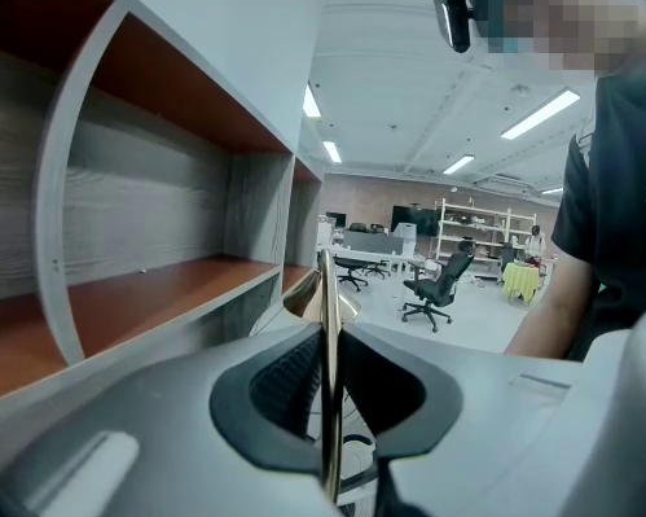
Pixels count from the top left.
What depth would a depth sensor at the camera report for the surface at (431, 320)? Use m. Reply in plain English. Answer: Close to 2.34 m.
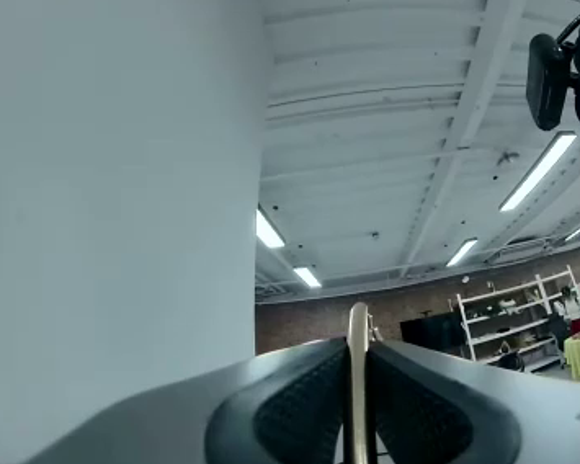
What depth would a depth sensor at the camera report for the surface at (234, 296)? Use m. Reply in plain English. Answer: Close to 0.63 m.
